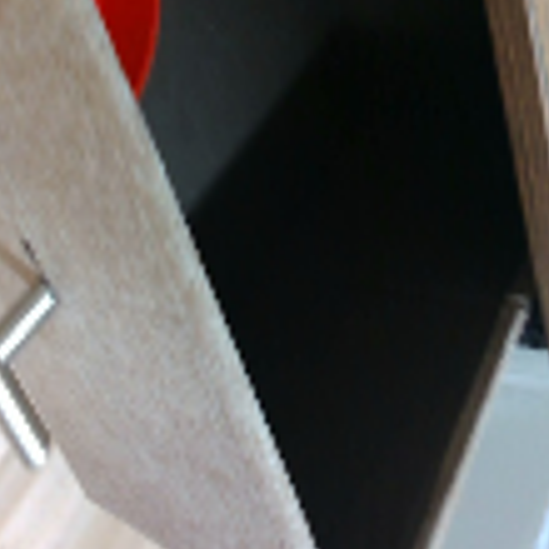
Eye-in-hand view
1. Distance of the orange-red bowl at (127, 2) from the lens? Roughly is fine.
12 in
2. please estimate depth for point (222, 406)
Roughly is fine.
7 in
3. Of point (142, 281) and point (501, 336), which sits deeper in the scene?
Point (501, 336)
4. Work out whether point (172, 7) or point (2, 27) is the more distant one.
Point (172, 7)
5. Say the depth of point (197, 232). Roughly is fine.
15 in
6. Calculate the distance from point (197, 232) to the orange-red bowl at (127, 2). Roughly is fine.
4 in
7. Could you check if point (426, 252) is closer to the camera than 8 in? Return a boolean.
False
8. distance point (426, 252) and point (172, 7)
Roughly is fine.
7 in
